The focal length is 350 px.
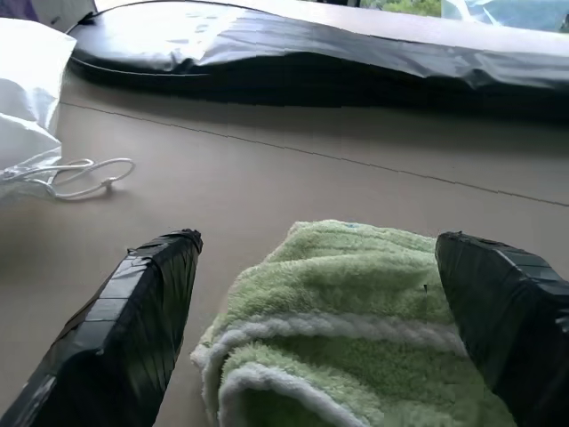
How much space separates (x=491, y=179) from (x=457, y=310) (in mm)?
226

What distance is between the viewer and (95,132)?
309 millimetres

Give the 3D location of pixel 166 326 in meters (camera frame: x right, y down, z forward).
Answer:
(-0.024, 0.024, 0.074)

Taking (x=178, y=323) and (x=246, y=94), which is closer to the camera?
(x=178, y=323)

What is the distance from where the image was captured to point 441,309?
0.090 meters

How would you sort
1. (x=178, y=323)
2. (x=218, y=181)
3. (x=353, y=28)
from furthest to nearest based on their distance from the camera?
(x=353, y=28) > (x=218, y=181) > (x=178, y=323)

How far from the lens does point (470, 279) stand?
83 mm

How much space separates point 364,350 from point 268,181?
0.619 feet

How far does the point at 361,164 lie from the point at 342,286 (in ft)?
0.647

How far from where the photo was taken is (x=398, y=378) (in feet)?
0.301

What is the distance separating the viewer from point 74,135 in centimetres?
30.3

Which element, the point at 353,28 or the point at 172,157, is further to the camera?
the point at 353,28

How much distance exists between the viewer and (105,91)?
35.5cm

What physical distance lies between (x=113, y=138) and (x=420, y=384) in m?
0.302

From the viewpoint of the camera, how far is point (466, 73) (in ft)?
1.030

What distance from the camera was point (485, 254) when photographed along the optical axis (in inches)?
3.08

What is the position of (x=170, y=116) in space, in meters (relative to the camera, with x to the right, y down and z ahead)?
(-0.105, -0.093, 0.332)

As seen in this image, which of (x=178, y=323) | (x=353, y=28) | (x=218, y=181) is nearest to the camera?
(x=178, y=323)

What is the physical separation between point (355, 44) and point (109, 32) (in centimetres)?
26.8

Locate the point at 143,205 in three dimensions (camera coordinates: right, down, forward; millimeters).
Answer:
(-98, -7, 250)

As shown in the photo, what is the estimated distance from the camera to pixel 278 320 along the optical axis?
97mm

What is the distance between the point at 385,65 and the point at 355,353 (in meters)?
0.285
